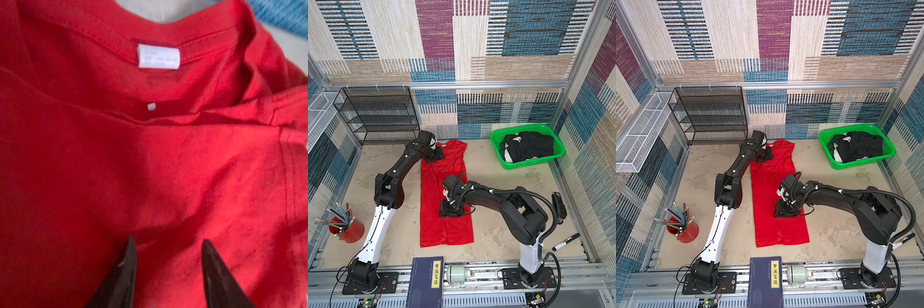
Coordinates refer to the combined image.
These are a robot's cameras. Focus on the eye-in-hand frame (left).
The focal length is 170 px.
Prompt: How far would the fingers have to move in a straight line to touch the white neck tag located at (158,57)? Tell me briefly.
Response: Estimated at 107 millimetres.

